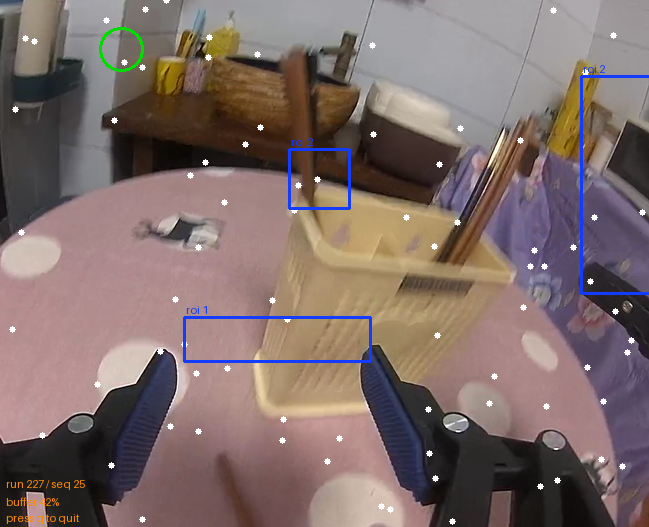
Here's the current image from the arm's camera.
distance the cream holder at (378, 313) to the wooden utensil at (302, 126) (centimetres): 11.1
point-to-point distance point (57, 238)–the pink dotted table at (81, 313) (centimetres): 12.3
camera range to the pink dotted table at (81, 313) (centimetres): 26.1
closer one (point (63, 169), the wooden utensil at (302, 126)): wooden utensil at (302, 126)
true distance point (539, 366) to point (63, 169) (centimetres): 115.5
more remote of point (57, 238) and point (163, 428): point (57, 238)
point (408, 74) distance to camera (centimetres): 107.8
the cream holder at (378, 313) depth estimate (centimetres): 20.1
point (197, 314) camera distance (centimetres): 31.2
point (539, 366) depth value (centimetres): 41.1
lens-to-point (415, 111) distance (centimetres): 69.0
